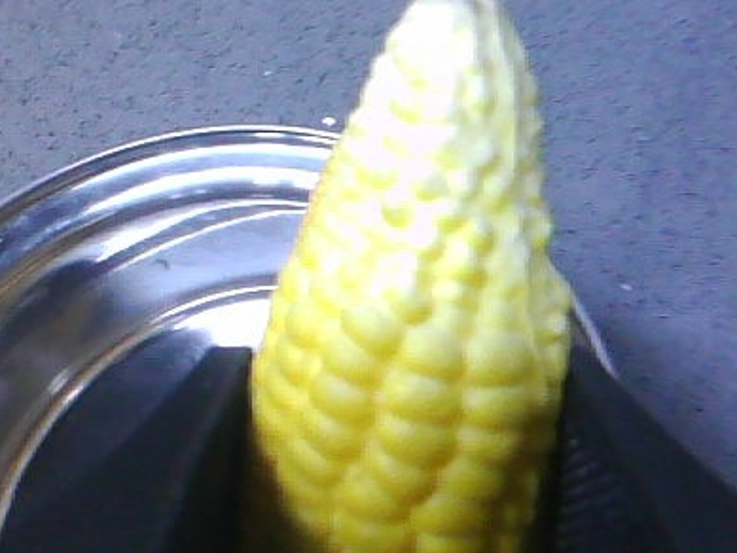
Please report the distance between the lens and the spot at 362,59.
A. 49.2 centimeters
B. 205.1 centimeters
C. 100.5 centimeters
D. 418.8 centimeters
A. 49.2 centimeters
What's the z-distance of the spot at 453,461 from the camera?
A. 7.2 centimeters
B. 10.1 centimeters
B. 10.1 centimeters
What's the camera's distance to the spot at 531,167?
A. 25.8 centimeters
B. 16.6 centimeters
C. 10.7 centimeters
C. 10.7 centimeters
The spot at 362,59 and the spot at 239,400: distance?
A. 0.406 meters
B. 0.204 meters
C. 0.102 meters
A. 0.406 meters
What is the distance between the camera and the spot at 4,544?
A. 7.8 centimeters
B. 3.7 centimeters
A. 7.8 centimeters
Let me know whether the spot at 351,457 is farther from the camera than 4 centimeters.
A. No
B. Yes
B. Yes
